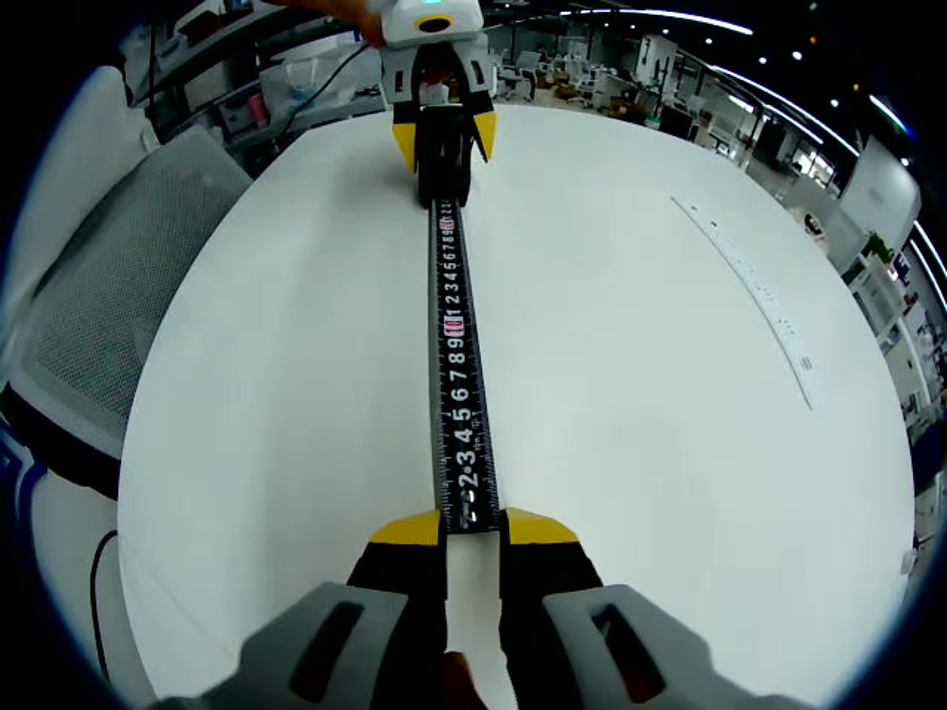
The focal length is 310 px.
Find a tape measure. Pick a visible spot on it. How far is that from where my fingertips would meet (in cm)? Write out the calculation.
Where the fingertips would meet: at (487, 508), depth ~ 12.5 cm
Tape measure: at (465, 479), depth ~ 12.1 cm
Forward = object depth - fingertip depth = 12.1 - 12.5 = -0.4 cm
Right of the fingertips ~ -0.9 cm
Down from the fingertips ~ -1.5 cm
Total distance = sqrt(forward**2 + right**2 + down**2) = sqrt((-0.4)**2 + (-0.9)**2 + (-1.5)**2) = 1.8 cm
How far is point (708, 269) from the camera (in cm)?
23.0
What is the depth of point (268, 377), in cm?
16.0
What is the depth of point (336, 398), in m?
0.16
